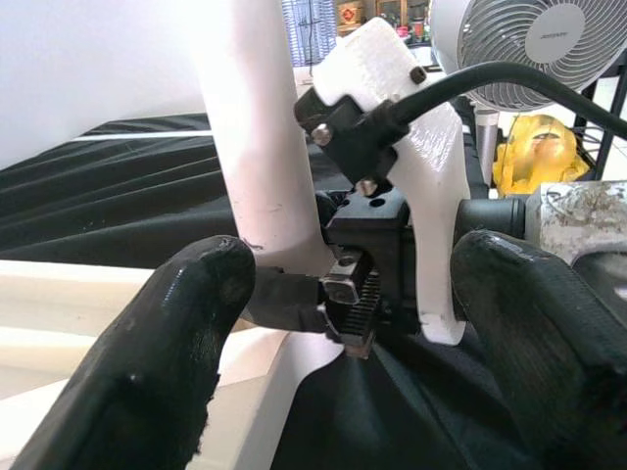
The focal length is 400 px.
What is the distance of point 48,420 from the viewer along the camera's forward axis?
0.187 feet

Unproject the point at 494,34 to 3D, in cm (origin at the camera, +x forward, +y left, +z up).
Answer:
(48.0, -21.5, 24.0)

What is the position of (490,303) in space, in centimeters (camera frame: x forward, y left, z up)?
(8.3, -3.6, -1.5)

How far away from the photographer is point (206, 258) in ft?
0.268

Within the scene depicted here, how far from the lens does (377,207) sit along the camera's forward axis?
0.423ft

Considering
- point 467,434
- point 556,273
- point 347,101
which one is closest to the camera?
point 556,273

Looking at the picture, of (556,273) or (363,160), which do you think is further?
(363,160)

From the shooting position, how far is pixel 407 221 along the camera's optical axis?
0.124 meters

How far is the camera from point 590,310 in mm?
60

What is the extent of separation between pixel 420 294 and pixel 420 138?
0.047 m

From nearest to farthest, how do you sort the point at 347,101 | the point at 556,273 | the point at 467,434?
the point at 556,273 < the point at 347,101 < the point at 467,434

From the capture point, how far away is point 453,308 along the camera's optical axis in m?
0.123

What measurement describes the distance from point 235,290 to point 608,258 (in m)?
0.100

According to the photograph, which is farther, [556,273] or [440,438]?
[440,438]

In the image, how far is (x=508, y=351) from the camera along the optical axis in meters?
0.073

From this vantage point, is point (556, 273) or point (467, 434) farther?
point (467, 434)

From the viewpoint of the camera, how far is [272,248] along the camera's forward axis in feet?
0.443

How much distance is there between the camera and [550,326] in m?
0.063

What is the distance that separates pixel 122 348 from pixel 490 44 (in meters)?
0.551

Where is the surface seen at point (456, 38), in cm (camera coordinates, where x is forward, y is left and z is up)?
(49.0, -17.2, 24.0)

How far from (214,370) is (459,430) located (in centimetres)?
11.4

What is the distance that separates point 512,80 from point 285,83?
0.063m

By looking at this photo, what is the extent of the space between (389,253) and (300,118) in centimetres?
4.8
